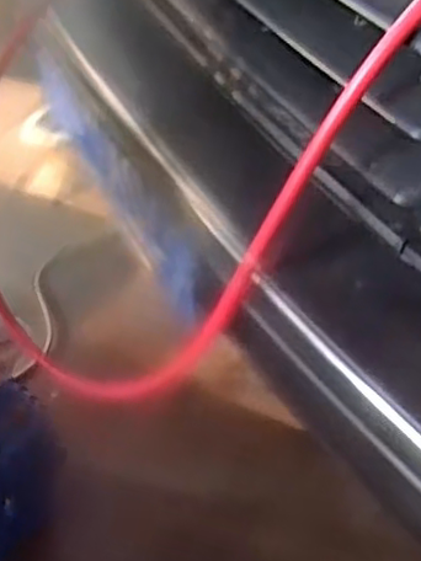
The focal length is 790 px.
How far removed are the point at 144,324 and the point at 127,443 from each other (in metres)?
0.22

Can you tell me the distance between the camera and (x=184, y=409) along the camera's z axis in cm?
112.9

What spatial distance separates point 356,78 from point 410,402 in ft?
0.68

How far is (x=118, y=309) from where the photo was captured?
4.234 feet

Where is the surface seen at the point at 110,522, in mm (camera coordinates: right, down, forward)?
(-144, 351, 1105)

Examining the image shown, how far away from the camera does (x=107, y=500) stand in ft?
3.62

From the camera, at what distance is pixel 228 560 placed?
44.88 inches

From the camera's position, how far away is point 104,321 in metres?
1.30

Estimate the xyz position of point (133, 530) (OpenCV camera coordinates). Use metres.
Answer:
(-0.111, 0.366, 1.115)

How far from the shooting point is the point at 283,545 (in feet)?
3.77

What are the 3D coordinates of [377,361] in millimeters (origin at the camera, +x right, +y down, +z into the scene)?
(111, 56, 548)

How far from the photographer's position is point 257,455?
114.9cm

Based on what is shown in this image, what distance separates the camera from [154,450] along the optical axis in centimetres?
112.2

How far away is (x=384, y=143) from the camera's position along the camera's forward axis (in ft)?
1.81

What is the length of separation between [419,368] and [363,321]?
48 mm
